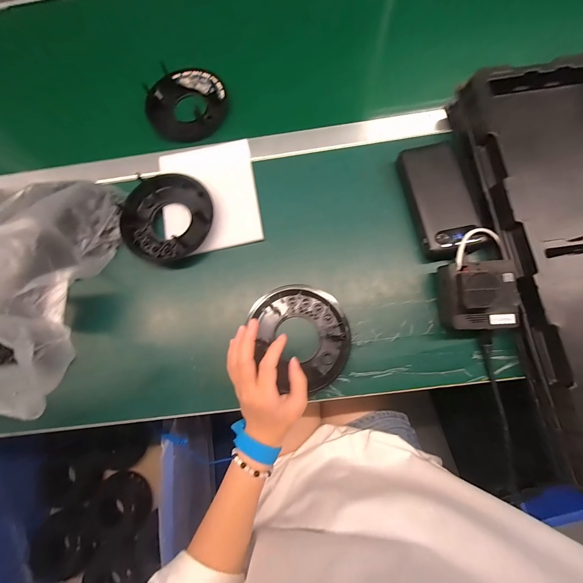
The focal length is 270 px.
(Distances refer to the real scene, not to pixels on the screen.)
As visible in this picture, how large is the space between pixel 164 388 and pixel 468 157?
0.577 meters

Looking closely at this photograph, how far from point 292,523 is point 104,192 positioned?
1.637 feet

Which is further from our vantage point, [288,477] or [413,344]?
[288,477]

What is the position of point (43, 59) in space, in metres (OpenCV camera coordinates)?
(-0.886, -0.830, 0.968)

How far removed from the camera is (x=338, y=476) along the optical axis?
385 millimetres

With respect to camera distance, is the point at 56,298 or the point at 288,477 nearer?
the point at 56,298

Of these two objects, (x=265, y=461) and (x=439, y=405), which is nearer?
(x=265, y=461)

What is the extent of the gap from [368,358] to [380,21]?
0.760 meters

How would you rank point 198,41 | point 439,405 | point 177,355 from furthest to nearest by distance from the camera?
point 439,405
point 198,41
point 177,355

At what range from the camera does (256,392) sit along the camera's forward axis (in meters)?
0.277

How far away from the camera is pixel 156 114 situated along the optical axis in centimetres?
42.9

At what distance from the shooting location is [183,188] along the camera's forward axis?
38.9 cm

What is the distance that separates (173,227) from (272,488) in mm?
402

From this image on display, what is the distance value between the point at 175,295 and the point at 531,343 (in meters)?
0.493

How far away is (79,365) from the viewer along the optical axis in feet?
1.233

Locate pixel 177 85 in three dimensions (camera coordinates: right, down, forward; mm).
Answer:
(-183, -331, 437)

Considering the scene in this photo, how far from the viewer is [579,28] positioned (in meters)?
0.752

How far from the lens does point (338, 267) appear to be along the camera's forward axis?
359mm

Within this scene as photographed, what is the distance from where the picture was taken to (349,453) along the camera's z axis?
404 mm

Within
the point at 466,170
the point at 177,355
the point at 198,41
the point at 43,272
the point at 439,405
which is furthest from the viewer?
the point at 439,405

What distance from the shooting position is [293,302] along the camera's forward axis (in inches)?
14.02

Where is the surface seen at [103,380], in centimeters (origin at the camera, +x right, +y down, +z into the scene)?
(-27.8, 13.1, 40.1)

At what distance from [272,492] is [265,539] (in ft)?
0.293
